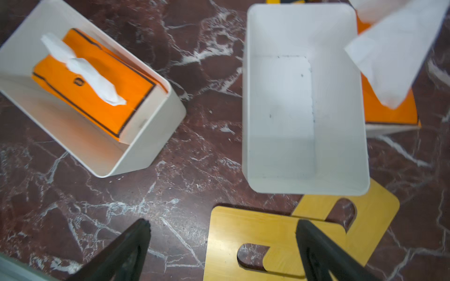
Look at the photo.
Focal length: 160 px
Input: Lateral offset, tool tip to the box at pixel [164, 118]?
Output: 7.5cm to the left.
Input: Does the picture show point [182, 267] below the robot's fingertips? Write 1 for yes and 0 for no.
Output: 1.
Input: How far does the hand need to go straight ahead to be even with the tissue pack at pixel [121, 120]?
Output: 12.2cm.
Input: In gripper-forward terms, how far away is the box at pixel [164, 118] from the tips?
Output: 13.3cm.
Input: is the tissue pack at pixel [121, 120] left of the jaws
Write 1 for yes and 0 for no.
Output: 1
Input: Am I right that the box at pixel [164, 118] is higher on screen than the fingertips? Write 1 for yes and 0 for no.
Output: 1.
